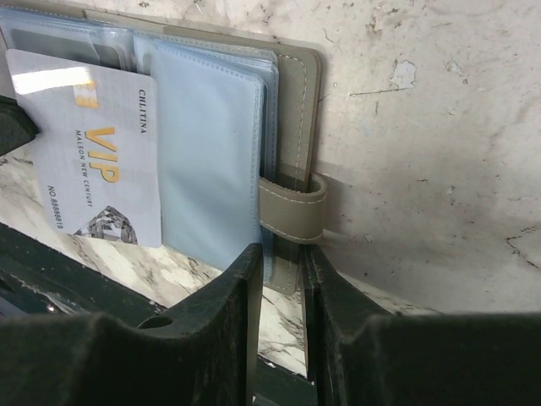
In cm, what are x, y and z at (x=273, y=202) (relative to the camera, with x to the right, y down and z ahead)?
(0.1, 0.0, 13.0)

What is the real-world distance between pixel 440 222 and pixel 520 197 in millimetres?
24

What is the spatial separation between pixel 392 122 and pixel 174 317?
0.264 feet

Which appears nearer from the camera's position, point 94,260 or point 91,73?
point 91,73

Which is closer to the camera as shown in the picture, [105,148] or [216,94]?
[216,94]

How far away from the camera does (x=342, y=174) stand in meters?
0.13

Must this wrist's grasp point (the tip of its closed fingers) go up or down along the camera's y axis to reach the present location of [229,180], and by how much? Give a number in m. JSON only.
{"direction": "up", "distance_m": 0.028}

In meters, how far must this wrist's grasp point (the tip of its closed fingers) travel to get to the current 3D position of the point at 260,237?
0.01

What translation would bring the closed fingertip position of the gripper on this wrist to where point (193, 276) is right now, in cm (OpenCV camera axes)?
(-4.7, 2.1, 5.8)

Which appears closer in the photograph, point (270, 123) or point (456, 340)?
point (456, 340)

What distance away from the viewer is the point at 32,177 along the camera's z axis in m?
0.25

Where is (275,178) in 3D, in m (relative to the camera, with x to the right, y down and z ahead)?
(0.002, -0.009, 0.135)

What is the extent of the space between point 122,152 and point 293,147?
0.07 m

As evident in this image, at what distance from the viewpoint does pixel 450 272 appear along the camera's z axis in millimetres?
121

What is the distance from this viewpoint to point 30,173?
0.817 feet

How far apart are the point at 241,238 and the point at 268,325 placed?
0.207 ft

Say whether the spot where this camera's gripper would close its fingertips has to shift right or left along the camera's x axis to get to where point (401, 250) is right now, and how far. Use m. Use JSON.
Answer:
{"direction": "right", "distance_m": 0.042}

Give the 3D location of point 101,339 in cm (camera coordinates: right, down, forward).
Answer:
(-1.5, 1.2, 3.3)

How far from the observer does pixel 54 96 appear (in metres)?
0.15

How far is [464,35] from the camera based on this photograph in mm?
88

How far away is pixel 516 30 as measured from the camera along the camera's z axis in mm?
82

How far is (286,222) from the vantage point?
0.13 meters

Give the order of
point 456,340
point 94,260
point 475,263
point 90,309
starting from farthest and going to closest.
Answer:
point 90,309 → point 94,260 → point 475,263 → point 456,340

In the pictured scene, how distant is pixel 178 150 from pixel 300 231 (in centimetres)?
5.8

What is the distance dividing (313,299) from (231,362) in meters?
0.03

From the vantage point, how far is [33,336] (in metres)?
0.03

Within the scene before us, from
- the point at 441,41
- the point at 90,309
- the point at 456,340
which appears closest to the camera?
the point at 456,340
